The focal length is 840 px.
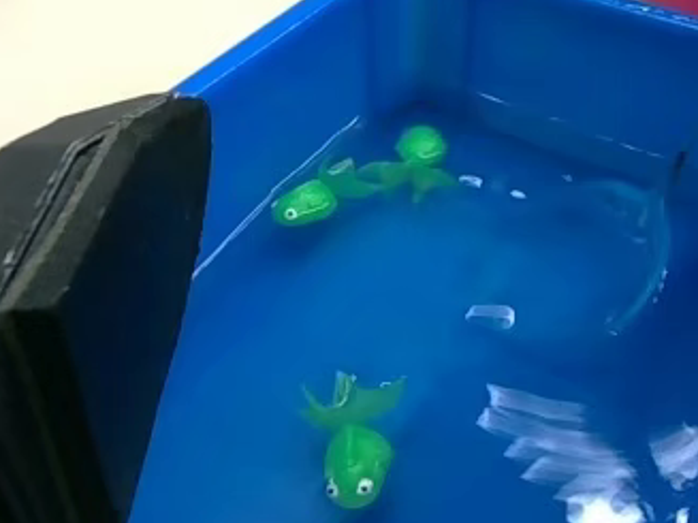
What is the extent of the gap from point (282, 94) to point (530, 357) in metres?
0.118

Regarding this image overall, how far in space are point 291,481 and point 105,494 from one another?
0.160m

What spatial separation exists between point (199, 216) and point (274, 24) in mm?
193

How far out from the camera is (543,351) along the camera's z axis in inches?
9.95

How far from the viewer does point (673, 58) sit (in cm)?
24.4

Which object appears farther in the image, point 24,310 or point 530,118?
point 530,118

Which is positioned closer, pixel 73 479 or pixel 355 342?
pixel 73 479

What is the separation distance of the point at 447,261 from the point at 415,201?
32 millimetres

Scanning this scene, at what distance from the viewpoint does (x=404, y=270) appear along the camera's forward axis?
284 mm

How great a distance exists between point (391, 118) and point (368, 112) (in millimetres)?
10

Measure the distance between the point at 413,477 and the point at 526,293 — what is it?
76 mm

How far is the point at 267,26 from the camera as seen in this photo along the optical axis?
0.886 feet

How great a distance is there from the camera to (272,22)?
272 millimetres

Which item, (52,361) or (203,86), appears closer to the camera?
(52,361)

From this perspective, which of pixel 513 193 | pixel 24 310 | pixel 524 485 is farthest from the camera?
pixel 513 193

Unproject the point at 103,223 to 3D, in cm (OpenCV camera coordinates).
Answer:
(-1.9, -0.3, 6.6)

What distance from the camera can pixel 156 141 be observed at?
0.253 feet

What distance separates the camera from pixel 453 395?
243 mm

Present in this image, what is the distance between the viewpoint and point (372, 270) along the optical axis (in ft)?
0.935

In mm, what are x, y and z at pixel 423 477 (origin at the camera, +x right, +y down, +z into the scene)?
(20, 56, 226)

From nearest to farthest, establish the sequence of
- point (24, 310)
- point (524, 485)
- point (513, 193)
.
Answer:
point (24, 310) < point (524, 485) < point (513, 193)

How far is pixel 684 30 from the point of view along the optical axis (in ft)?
0.756

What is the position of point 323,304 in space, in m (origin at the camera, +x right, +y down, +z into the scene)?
(-0.008, 0.013, 0.274)
